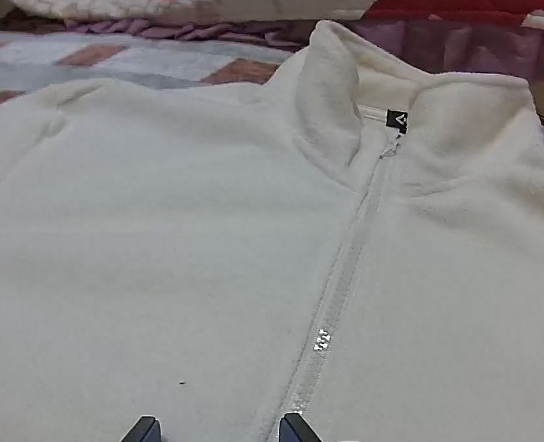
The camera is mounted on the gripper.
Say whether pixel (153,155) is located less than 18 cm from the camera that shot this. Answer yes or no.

No.

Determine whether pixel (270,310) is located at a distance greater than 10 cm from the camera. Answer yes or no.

Yes.

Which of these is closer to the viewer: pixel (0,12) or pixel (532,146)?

pixel (532,146)

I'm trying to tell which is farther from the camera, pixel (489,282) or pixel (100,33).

pixel (100,33)

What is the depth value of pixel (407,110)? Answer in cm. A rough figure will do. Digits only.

31

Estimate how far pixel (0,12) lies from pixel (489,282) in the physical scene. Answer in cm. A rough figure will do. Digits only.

79

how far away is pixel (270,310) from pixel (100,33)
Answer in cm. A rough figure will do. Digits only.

50

